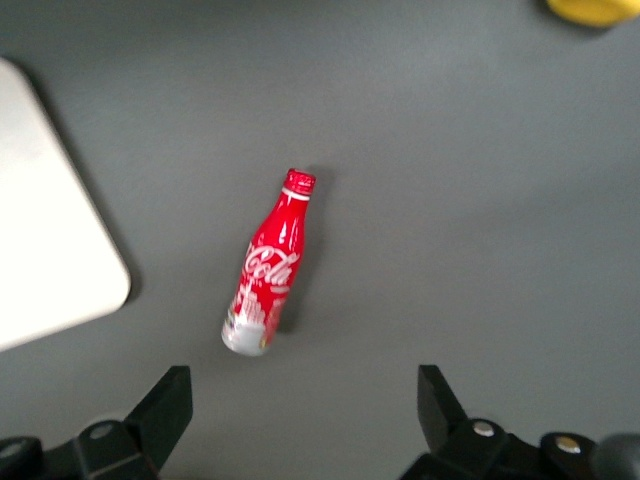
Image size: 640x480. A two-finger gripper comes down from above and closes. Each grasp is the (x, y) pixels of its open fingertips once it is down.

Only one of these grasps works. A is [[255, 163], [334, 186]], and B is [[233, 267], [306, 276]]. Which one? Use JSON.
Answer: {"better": "B", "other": "off_balance"}

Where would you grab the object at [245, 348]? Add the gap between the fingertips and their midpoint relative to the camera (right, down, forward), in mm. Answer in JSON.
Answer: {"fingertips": [[239, 248], [307, 272]], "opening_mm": 71, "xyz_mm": [-51, 20, 385]}

